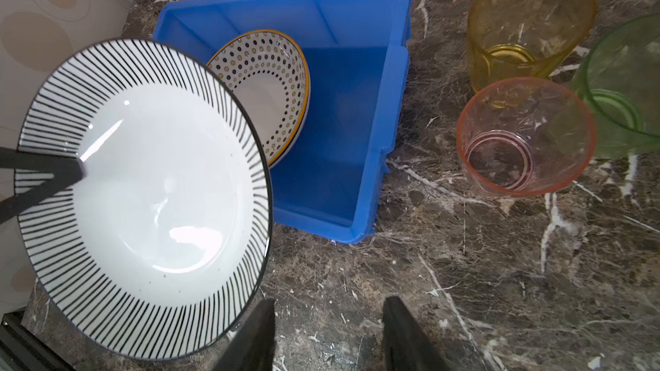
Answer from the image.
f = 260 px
The sideways direction that takes the gripper away from the striped plate seen at (148, 245) is right.
Considering only the image's vertical axis, the way the striped plate seen at (148, 245) lies from the green tumbler is down.
Moving the striped plate seen at (148, 245) over to the green tumbler requires a horizontal shift in the frame to the right.
